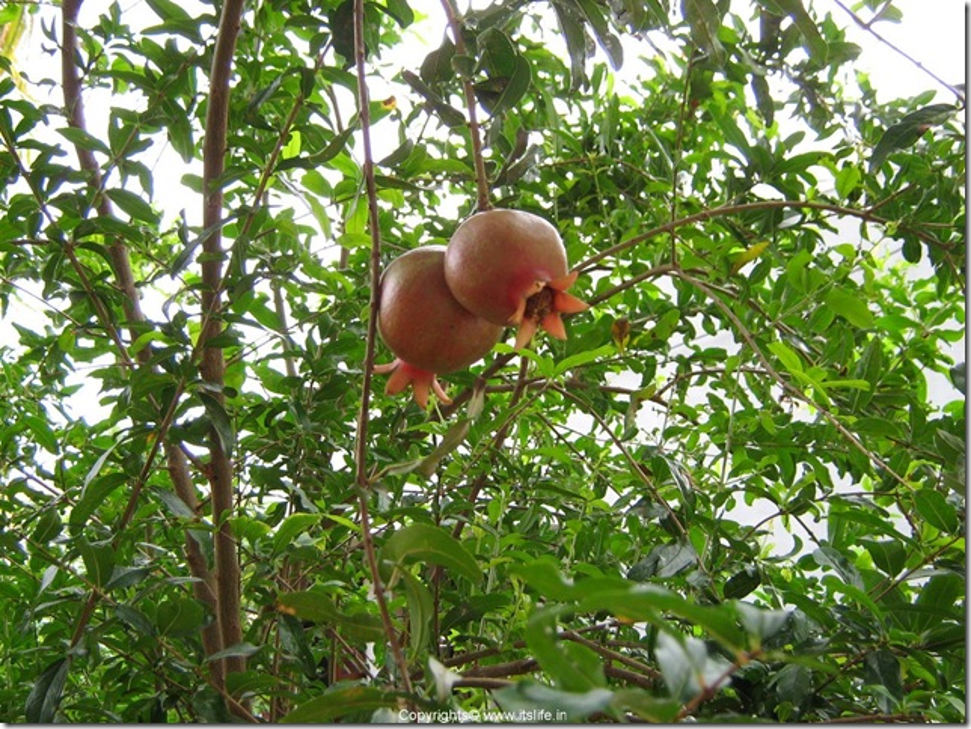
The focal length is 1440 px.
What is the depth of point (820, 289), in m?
1.066
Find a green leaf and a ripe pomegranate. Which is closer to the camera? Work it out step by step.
Green leaf: pixel (340, 705), depth ~ 73.6 cm
Ripe pomegranate: pixel (427, 326), depth ~ 83.9 cm
Comparison: 73.6 < 83.9
Answer: green leaf
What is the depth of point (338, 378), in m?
1.208
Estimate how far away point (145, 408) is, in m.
1.084
